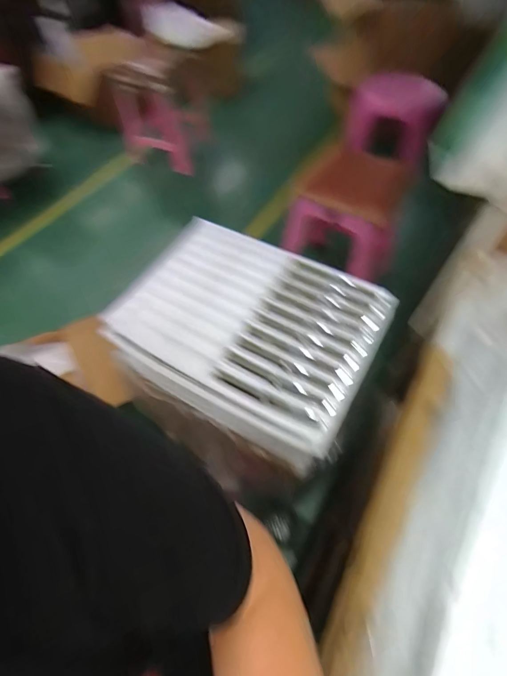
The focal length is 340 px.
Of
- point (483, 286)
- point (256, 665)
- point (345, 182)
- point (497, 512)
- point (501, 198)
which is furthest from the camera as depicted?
point (345, 182)

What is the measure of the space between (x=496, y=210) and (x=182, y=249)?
0.56 metres

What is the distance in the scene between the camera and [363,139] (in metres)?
1.69

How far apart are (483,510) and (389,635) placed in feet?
0.49

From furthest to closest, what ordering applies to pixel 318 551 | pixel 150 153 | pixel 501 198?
pixel 150 153 > pixel 318 551 > pixel 501 198

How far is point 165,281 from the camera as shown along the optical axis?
2.120 feet

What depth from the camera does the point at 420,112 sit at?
1631 millimetres

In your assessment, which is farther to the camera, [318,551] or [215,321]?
[318,551]

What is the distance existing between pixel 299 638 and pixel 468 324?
17.63 inches

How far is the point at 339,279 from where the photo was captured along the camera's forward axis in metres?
0.64

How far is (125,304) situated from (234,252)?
9.30 inches

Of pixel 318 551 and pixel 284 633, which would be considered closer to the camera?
pixel 284 633

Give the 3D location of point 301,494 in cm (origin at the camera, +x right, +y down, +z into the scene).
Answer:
(14.0, 45.9, 98.8)

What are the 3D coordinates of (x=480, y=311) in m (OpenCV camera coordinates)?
(0.336, -0.040, 0.498)

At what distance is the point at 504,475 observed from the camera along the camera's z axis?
35.0 cm

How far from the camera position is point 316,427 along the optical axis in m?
0.49

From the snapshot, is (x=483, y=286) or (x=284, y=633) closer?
(x=284, y=633)

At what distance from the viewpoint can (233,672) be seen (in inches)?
8.72

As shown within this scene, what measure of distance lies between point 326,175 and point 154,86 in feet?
3.80

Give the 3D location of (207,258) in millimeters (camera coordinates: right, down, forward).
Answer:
(-94, -162, 682)

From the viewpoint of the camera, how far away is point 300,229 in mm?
1097

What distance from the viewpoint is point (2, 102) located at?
1728 mm

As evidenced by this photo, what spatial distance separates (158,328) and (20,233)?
1.74 metres
